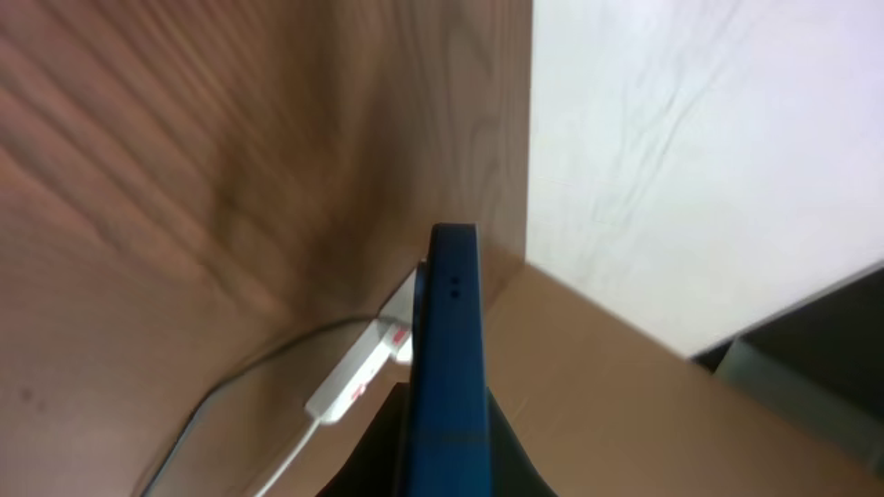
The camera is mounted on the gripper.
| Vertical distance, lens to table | 19.5 cm |
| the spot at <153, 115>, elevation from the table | 0.0 cm |
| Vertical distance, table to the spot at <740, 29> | 16.5 cm |
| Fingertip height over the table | 17.9 cm |
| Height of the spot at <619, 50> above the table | 8.6 cm |
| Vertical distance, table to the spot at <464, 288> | 17.0 cm |
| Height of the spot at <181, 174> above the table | 0.0 cm |
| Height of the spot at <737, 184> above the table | 22.8 cm |
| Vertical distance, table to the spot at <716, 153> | 19.7 cm |
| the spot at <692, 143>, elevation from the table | 17.4 cm |
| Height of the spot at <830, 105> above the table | 24.0 cm |
